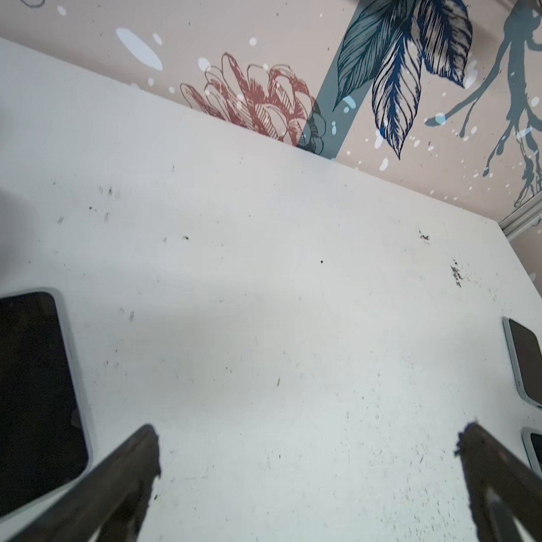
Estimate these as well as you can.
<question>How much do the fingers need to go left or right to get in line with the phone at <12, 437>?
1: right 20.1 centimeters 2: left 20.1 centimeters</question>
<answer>2: left 20.1 centimeters</answer>
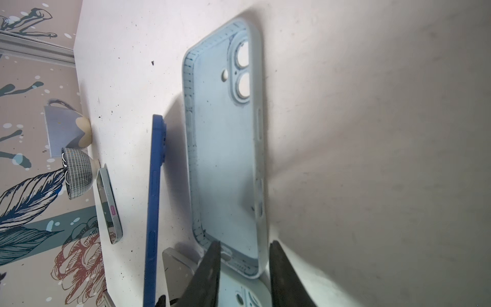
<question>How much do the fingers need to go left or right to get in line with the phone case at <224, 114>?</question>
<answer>left 1.3 centimeters</answer>
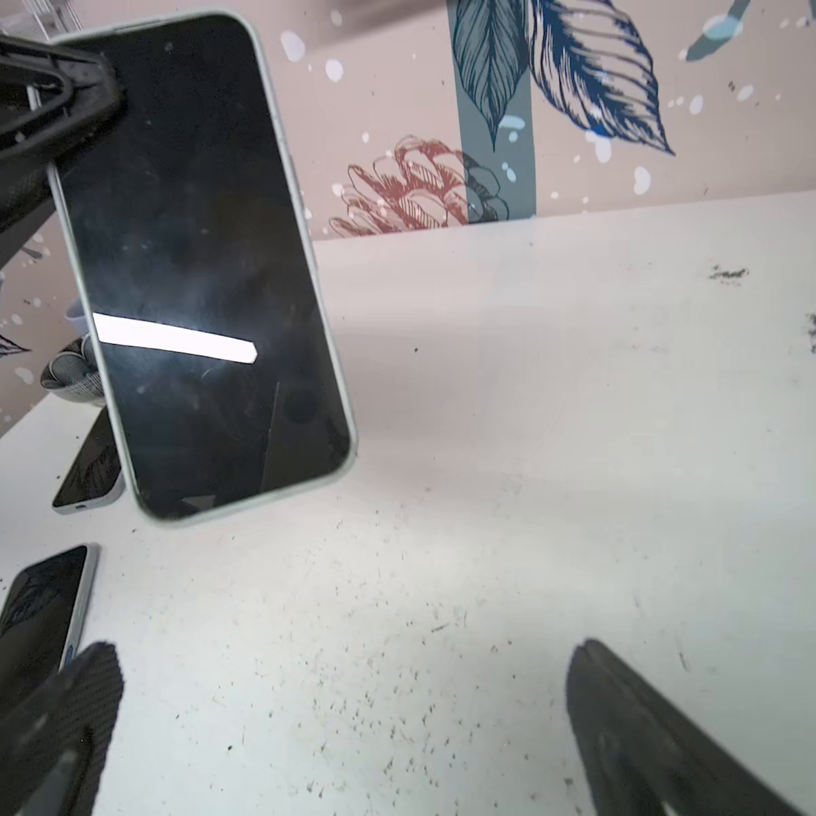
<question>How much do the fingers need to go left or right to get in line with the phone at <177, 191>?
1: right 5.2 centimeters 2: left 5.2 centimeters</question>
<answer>2: left 5.2 centimeters</answer>
